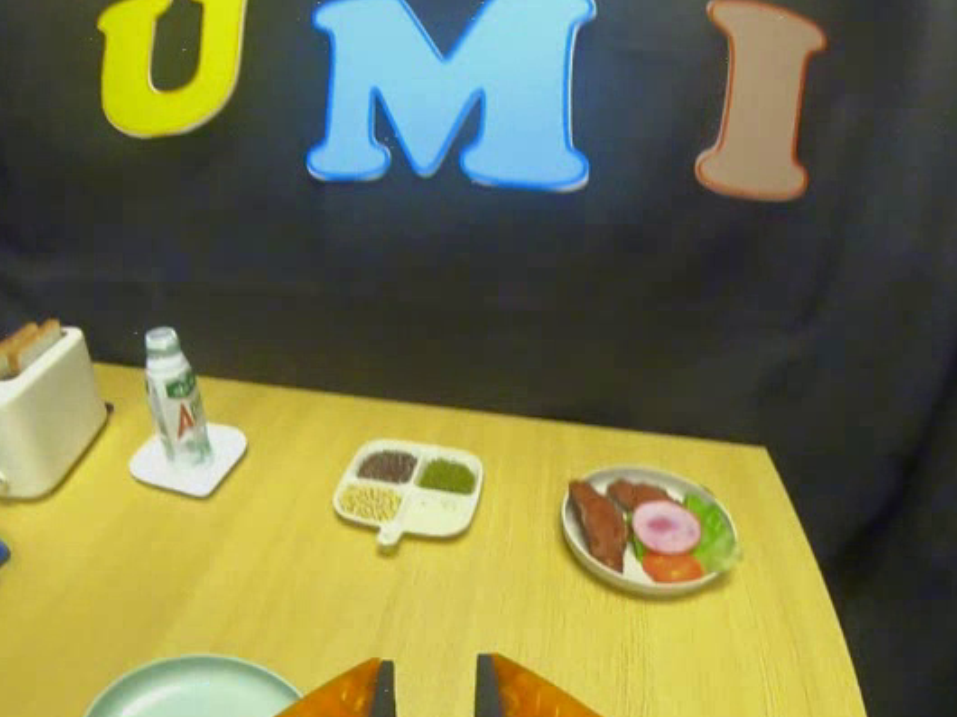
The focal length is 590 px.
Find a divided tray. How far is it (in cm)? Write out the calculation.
Pixel: (414, 490)
Endpoints: (338, 485), (475, 508)
Size in the image = √((475 − 338)² + (508 − 485)²) = 139 px
Actual size ≈ 16.2 cm
Distance from the camera = focal length × actual size ÷ size in the image = 590 × 16.2 ÷ 139 = 68.8 cm
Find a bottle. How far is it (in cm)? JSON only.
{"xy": [176, 396], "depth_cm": 64.8}
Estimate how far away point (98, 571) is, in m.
0.549
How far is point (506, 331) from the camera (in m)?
0.784
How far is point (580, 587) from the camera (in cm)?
56.5
